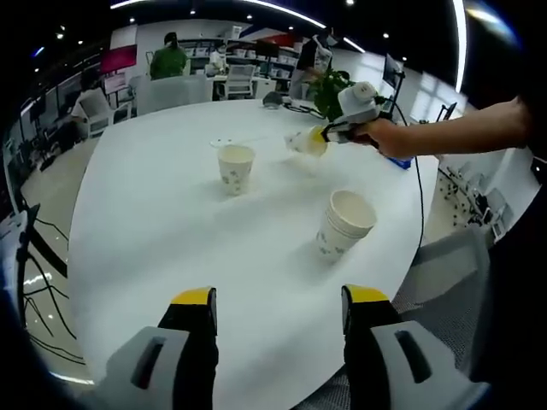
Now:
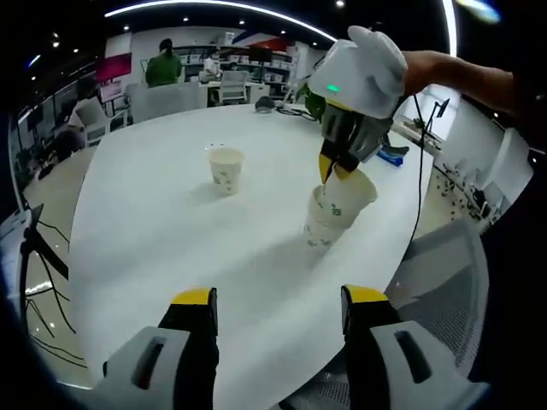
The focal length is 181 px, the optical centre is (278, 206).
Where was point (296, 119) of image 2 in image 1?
[304, 116]
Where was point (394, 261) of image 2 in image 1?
[403, 267]
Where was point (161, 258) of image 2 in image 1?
[165, 262]
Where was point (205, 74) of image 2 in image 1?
[211, 68]
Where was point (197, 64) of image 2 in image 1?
[203, 57]
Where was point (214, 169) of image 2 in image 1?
[223, 168]
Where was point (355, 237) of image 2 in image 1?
[366, 243]
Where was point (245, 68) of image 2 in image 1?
[252, 63]
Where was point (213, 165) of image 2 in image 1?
[222, 164]
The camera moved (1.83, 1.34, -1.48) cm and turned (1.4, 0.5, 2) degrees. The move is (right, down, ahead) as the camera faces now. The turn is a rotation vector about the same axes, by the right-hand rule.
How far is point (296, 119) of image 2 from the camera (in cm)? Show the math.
In image 1: (304, 116)
Lens distortion: too large to triangulate
Depth by eye: about 98.0 cm
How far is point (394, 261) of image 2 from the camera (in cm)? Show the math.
In image 1: (403, 267)
Lens distortion: too large to triangulate
Depth by eye: about 31.5 cm
